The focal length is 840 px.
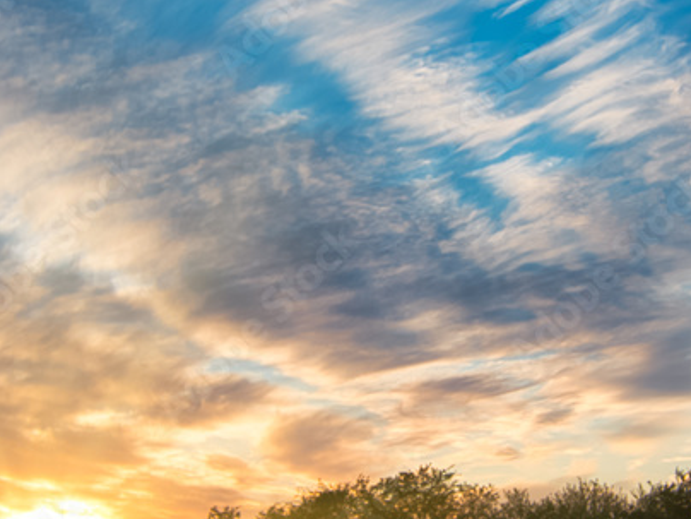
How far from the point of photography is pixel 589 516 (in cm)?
7136

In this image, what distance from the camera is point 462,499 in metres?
77.6

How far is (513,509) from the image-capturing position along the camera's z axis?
77.0 metres

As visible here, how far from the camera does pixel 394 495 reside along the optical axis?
7639 cm
